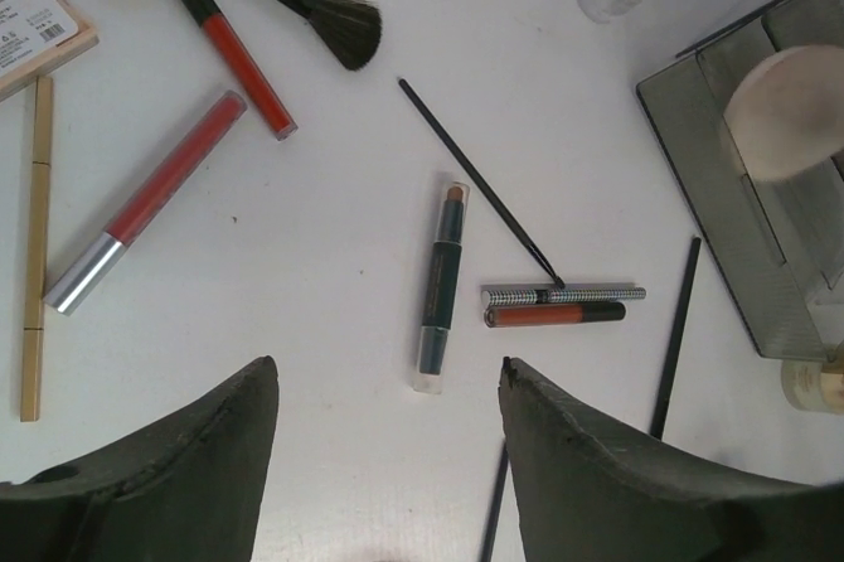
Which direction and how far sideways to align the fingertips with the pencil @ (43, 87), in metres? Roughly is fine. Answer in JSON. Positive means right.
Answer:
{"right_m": -0.15}
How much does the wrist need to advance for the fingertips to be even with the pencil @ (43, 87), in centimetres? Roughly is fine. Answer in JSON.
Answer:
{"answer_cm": 15}
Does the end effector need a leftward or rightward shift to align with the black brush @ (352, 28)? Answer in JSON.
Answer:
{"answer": "left"}
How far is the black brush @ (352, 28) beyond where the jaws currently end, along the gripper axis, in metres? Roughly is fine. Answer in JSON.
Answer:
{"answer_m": 0.22}
